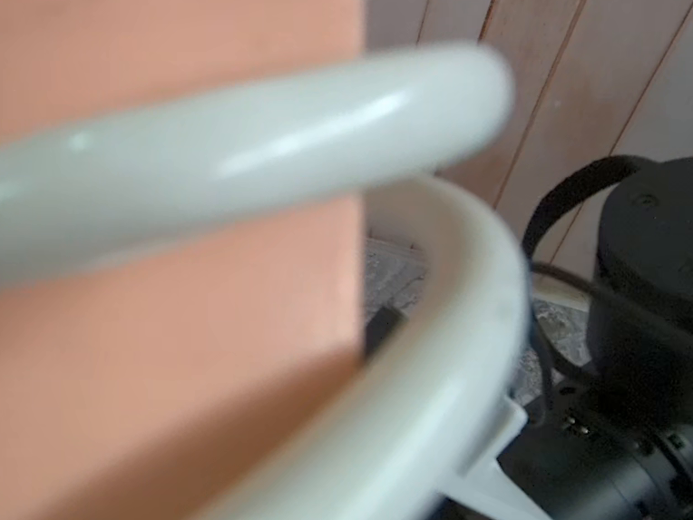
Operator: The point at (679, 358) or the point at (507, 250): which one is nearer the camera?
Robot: the point at (507, 250)
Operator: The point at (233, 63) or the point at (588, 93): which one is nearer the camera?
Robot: the point at (233, 63)
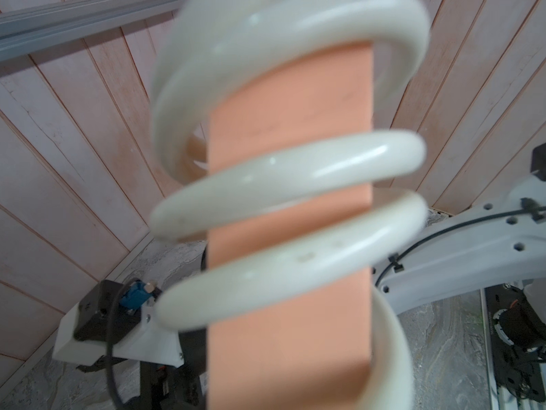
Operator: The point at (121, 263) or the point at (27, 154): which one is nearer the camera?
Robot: the point at (27, 154)
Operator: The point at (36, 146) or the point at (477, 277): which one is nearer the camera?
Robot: the point at (477, 277)
